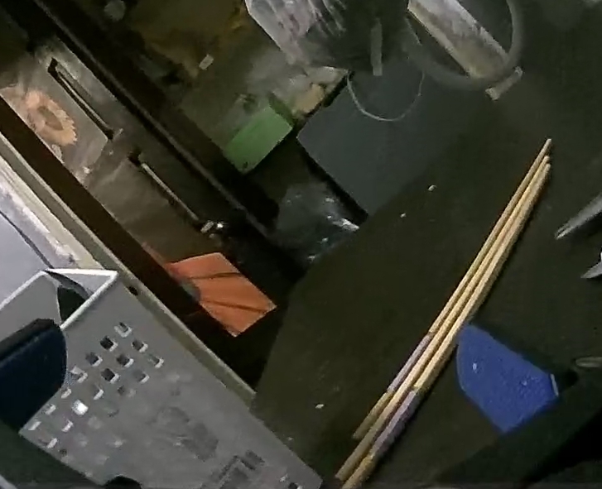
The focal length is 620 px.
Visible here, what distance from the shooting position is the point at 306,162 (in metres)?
2.103

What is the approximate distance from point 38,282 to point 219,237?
1.485 m

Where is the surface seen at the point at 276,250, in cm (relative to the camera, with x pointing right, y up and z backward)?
(-7.5, -1.8, -188.1)

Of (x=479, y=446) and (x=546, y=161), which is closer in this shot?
(x=479, y=446)

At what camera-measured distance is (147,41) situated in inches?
86.03

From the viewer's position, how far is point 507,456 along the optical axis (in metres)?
0.069

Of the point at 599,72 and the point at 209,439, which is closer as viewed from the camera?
the point at 209,439

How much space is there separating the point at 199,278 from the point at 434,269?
1573mm

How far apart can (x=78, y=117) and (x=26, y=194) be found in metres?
0.847

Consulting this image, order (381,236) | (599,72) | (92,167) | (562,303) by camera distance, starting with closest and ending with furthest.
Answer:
(562,303) → (599,72) → (381,236) → (92,167)

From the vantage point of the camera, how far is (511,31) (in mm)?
796

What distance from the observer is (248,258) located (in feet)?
5.971

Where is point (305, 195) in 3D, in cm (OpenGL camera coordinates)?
(1.7, 16.3, -206.0)

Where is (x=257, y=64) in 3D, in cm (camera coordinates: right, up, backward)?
(-15.4, 65.1, -216.6)

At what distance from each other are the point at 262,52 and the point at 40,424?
207.3 centimetres

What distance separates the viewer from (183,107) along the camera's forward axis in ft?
7.311

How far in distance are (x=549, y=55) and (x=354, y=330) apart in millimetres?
364

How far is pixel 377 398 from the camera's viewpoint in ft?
1.032

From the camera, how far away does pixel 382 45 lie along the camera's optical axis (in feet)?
2.195

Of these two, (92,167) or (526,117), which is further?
(92,167)

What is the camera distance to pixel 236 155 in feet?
7.115

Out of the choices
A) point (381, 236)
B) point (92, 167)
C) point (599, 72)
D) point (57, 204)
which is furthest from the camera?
point (92, 167)

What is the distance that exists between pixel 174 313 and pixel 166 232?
80.0 centimetres
